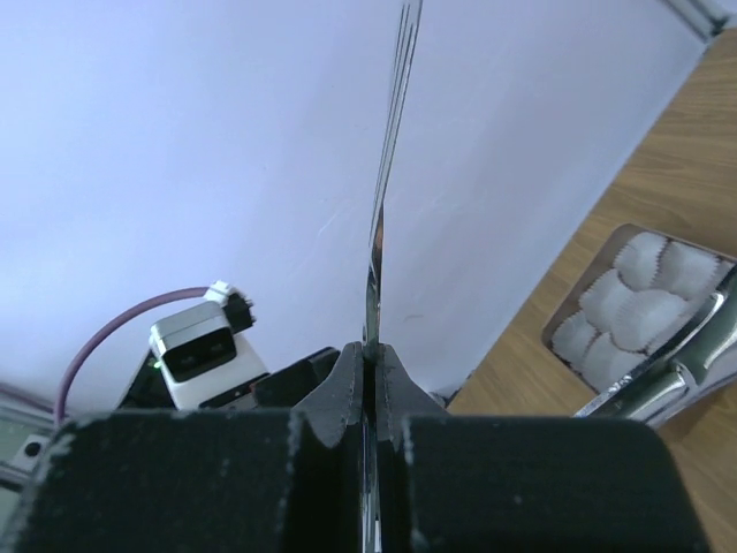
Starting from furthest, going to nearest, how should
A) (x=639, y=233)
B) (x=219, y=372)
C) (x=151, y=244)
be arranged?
(x=151, y=244), (x=639, y=233), (x=219, y=372)

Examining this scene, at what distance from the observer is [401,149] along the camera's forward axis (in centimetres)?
66.3

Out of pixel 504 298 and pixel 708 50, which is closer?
pixel 708 50

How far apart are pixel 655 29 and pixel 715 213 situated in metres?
0.326

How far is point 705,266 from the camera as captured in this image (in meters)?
0.426

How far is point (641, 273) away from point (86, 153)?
2.275ft

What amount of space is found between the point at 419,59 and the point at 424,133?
0.099 meters

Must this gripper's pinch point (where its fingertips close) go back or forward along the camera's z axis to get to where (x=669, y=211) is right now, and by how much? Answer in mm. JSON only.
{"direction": "forward", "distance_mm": 370}

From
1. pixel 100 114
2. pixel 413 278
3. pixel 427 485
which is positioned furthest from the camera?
pixel 413 278

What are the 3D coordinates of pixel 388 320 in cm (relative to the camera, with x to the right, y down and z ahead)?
(2.7, 7.4, 81.1)

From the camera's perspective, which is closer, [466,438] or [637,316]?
[466,438]

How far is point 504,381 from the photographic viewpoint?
0.640m

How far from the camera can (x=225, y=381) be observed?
29.7cm

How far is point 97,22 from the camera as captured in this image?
51.8 cm

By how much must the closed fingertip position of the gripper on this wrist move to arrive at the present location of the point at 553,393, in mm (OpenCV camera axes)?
(225, 126, 410)

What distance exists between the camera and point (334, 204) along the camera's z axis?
0.670m

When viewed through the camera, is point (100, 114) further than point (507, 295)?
No

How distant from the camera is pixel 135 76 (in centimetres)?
55.1

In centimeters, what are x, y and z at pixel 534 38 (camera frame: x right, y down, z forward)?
(22.1, -33.0, 61.2)

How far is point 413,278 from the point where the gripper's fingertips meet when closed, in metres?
0.628

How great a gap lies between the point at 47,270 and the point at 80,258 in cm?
4.9

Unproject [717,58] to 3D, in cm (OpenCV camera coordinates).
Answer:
(43.2, -27.7, 56.0)

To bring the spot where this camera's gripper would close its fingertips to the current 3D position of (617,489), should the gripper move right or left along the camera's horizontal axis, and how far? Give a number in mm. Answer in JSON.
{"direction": "right", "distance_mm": 18}

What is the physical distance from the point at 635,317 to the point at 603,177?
0.325m

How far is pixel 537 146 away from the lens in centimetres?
69.3

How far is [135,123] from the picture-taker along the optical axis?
575 millimetres

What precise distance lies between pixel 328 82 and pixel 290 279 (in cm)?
29.6
